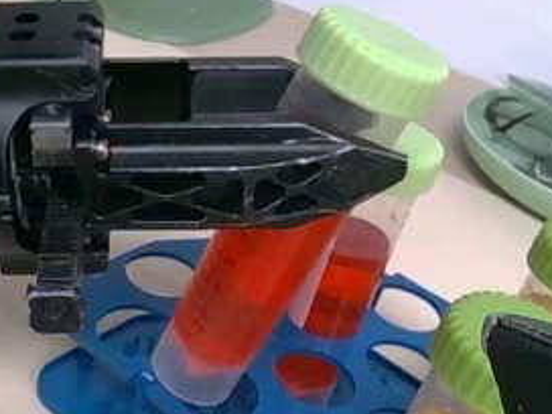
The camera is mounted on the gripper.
1. In this picture, how far from the camera is point (41, 323)?
around 155 mm
2. In this picture, how far from the camera is point (279, 84)?
around 225 mm
3. In this picture, how far from the camera is point (25, 366)?
around 296 mm
4. In this picture, how far from the camera is point (122, 161)?
around 181 mm
5. In this picture, how far from the camera is point (346, 110)?
around 190 mm
6. In this picture, how far from the camera is point (307, 86)?
around 195 mm
